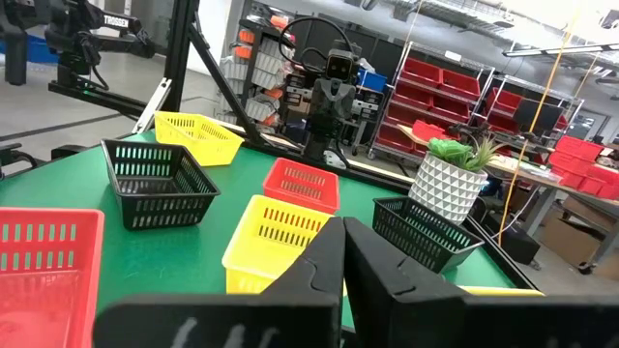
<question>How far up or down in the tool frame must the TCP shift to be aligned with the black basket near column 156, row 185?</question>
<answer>The gripper should go 11.2 cm down.</answer>
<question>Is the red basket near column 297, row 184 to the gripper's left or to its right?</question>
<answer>Left!</answer>
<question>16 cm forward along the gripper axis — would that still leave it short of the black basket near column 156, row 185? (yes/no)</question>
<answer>yes</answer>
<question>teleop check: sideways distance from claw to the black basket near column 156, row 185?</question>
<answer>That's 23.2 cm to the left.</answer>
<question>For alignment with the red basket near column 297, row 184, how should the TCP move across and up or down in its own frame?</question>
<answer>Go 3.7 cm to the left and 15.4 cm down.</answer>
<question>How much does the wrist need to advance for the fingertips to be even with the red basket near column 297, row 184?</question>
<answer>About 42.0 cm along the axis.</answer>
